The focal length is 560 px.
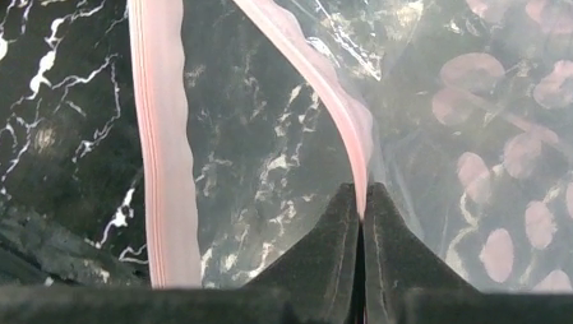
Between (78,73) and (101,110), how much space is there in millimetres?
30

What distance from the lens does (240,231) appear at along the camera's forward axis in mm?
381

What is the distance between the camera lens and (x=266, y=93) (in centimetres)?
37.8

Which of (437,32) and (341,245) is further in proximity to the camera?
(437,32)

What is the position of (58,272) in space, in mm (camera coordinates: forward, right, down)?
(400, -150, 73)

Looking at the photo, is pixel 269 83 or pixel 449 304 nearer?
pixel 449 304

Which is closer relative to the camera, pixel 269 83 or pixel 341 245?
pixel 341 245

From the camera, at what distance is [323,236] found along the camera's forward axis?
0.105m

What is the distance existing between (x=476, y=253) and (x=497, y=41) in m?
0.146

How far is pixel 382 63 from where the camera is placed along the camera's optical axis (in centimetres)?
37.6

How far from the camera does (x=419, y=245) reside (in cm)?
9.9

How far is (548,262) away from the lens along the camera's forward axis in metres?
0.361

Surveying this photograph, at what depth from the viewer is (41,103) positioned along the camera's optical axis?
39.8cm

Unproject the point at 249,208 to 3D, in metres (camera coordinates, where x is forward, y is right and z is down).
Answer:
(0.380, -0.023, 0.031)

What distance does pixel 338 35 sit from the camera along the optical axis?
0.377 meters

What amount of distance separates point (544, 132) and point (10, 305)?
1.249ft

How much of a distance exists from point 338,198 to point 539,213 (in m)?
0.280
